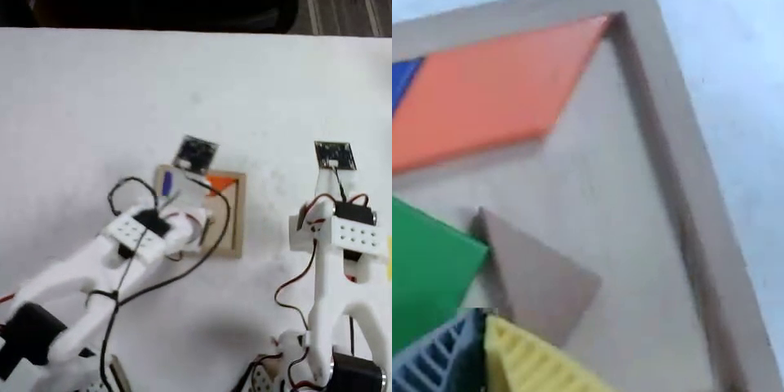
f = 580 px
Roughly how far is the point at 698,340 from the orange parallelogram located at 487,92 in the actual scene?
0.085 meters.

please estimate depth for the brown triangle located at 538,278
0.149 meters.

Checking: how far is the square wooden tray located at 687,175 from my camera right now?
0.157 meters.

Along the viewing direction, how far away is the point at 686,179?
0.157 meters.

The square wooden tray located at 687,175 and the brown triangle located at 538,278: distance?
0.048 meters.

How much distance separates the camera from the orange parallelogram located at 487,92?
0.145 meters.

